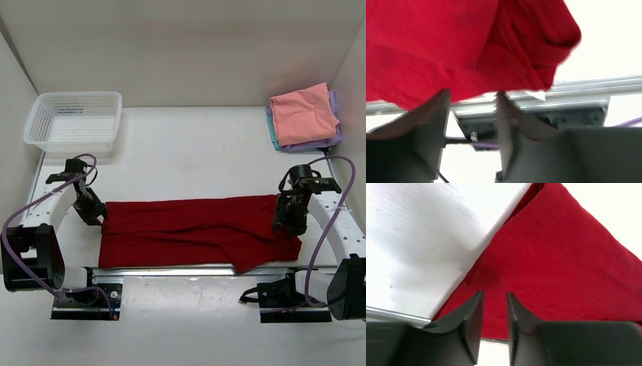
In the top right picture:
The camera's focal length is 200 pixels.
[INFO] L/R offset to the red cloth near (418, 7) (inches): left by 1.8
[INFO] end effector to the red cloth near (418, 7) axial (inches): 2.7
